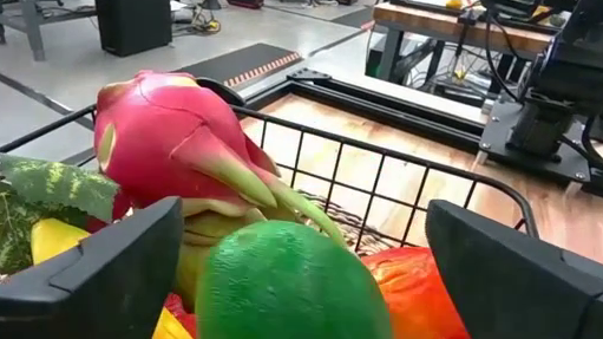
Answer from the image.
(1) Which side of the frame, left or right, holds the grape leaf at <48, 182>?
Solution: left
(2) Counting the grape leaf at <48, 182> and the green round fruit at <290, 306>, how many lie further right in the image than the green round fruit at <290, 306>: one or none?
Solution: none
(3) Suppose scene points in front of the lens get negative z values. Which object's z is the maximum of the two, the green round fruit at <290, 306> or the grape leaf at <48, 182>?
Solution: the green round fruit
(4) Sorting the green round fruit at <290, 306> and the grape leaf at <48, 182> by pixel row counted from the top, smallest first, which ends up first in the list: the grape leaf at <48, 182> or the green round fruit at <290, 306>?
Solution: the grape leaf
